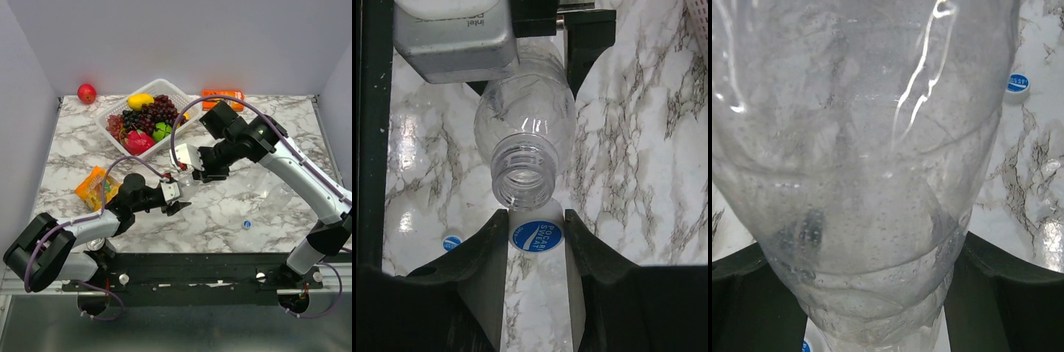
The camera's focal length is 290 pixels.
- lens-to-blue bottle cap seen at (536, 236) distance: 14.3 centimetres.
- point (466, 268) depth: 7.8 centimetres.
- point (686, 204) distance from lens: 46.3 centimetres.
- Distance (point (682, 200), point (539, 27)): 44.4 centimetres.
